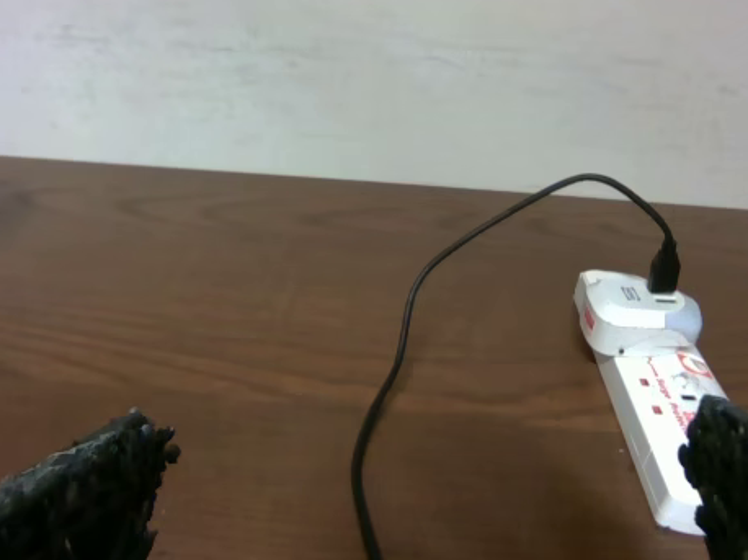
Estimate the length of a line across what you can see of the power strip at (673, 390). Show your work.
Actual span ≈ 6.4 cm
Edge pixels: (616, 413), (713, 376)
Apparent span = √((713 - 616)² + (413 - 376)²) = 104 px
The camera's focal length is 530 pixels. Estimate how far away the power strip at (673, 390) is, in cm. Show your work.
Distance = focal length × actual span / apparent span = 530 × 6.4 / 104 = 32.6 cm
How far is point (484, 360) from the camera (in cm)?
36.3
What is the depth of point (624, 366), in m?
0.323
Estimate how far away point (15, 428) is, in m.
0.297
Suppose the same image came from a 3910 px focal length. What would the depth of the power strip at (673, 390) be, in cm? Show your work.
Distance = focal length × actual span / apparent span = 3910 × 6.4 / 104 = 240.6 cm
